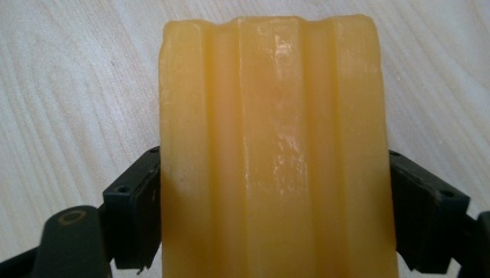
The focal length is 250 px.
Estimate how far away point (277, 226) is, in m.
0.068
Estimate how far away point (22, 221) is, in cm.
10.5
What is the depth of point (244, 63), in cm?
8.2
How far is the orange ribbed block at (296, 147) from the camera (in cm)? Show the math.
Real size ≈ 6.5 cm
Endpoints: (161, 151), (386, 145)
Apparent size = sqrt((386 - 161)^2 + (151 - 145)^2) = 225 px
Depth = focal length * real size / apparent size = 250 * 6.5 / 225 = 7.2 cm
